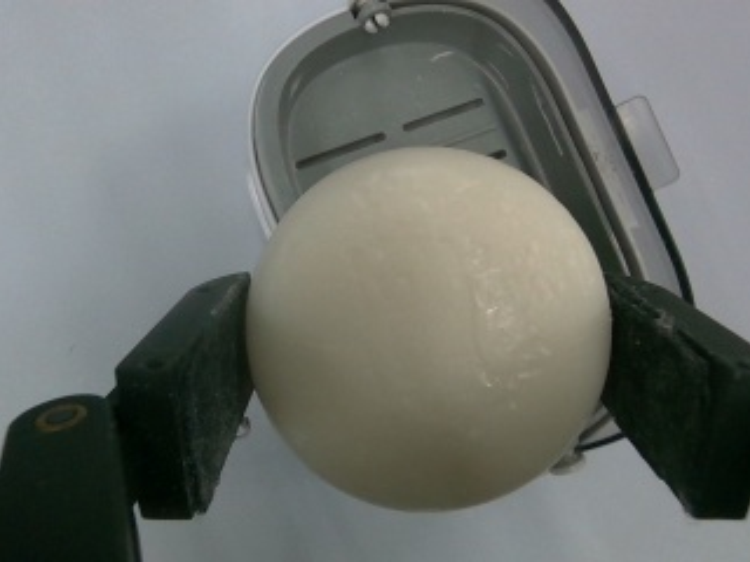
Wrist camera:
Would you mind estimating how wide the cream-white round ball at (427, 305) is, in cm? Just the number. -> 6
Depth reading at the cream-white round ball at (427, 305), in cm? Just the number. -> 8
